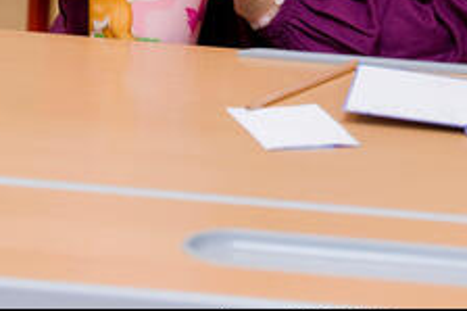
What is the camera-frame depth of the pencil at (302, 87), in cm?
215.1
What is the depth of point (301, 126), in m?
2.060
